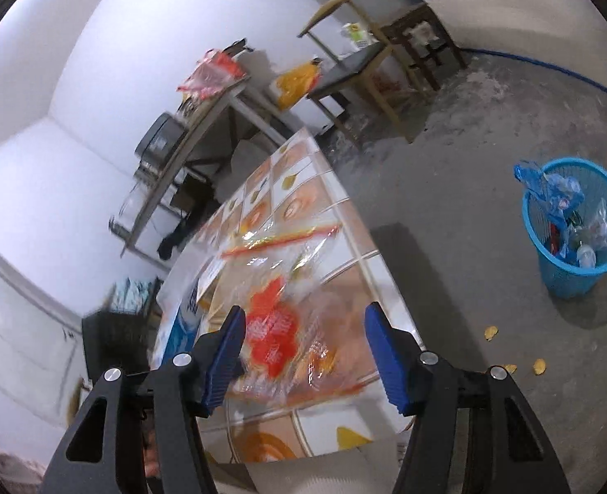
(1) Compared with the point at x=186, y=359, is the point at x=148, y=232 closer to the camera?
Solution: No
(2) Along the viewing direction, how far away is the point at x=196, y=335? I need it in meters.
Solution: 0.380 meters
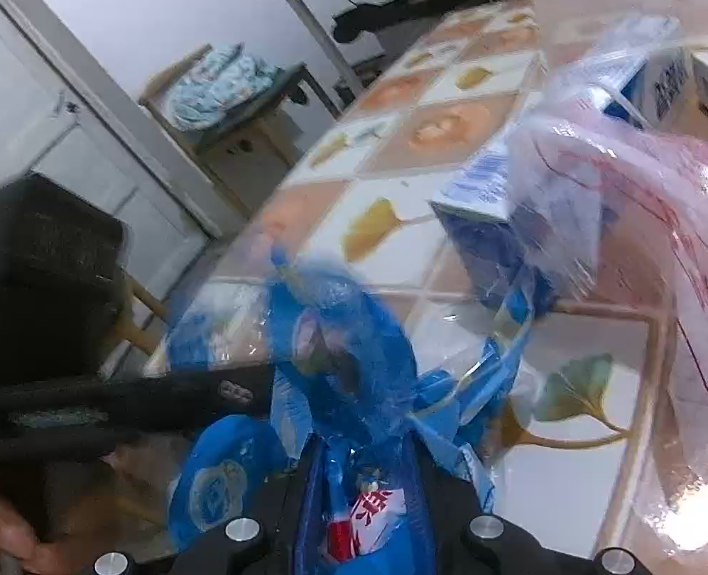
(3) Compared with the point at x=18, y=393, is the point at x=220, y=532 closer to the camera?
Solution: Yes
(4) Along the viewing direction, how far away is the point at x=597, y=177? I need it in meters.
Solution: 0.103 meters
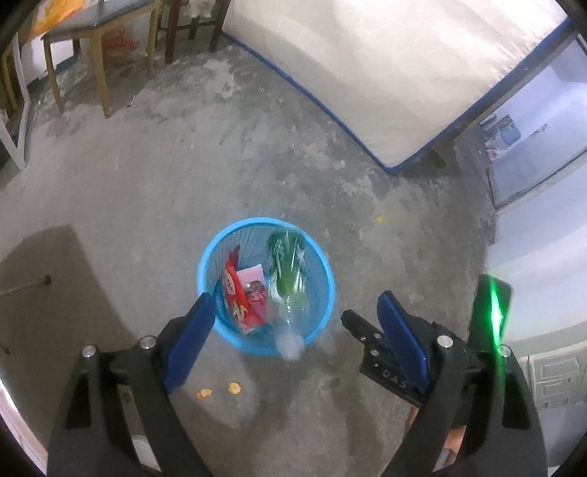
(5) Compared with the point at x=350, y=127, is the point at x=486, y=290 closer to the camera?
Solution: Yes
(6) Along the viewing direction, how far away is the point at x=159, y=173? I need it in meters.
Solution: 0.590 meters
